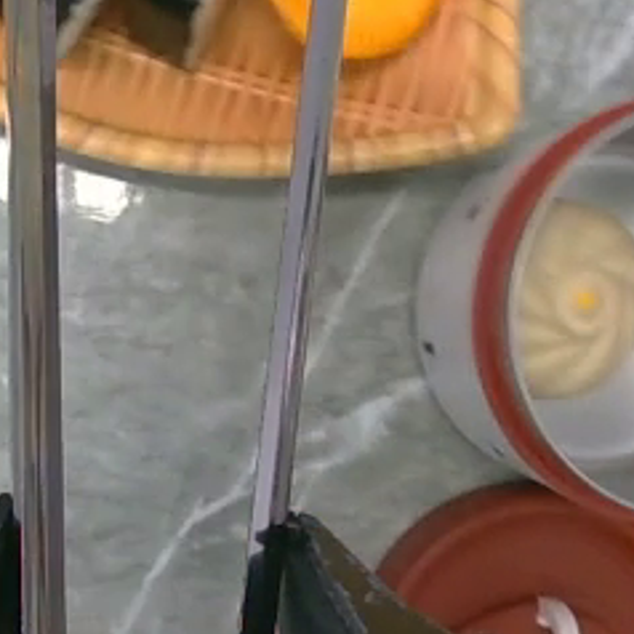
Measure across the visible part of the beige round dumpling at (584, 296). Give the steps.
Physical size ≈ 5.5 cm
Opposite edges: (554, 397), (609, 214)
Apparent size = sqrt((609 - 554)^2 + (397 - 214)^2) = 191 px
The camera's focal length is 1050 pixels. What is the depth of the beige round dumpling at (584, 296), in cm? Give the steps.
Depth = focal length * physical size / apparent size = 1050 * 5.5 / 191 = 30.2 cm
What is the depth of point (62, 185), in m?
0.33
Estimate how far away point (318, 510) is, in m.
0.34
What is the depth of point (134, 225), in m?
0.33
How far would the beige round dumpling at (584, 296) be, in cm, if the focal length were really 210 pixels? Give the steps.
Depth = focal length * physical size / apparent size = 210 * 5.5 / 191 = 6.0 cm
